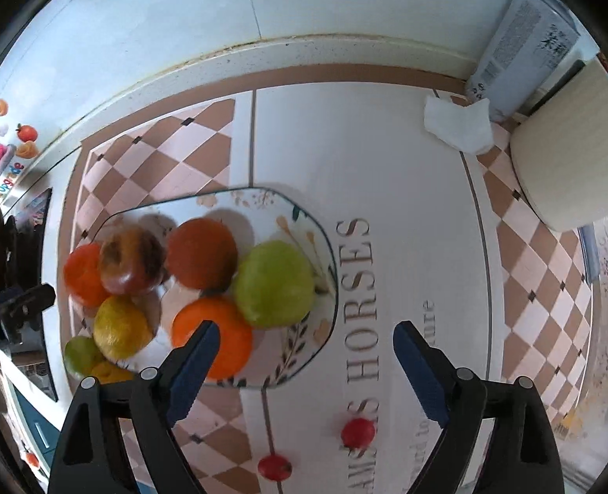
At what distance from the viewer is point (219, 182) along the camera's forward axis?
22.4 centimetres

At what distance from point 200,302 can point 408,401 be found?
0.20 m

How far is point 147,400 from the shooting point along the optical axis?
0.05 meters

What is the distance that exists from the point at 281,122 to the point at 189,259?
170 millimetres

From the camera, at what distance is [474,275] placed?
192 millimetres

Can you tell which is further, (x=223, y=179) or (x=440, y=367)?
(x=223, y=179)

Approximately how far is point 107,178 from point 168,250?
0.22 m

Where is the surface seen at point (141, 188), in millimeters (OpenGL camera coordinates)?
(-190, 71, -232)

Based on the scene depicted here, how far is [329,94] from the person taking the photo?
0.774 feet

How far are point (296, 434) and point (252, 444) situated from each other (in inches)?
1.89

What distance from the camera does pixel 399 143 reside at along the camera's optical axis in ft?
0.72

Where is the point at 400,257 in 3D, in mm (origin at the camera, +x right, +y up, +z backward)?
(84, -9, -200)

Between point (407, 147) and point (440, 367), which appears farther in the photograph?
point (407, 147)

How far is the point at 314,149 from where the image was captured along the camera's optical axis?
22.4 centimetres

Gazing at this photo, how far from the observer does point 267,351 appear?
0.18 metres

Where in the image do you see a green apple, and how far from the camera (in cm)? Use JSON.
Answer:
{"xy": [274, 283], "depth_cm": 14.6}

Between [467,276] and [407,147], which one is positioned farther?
[407,147]

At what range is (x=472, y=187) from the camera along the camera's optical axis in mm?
207
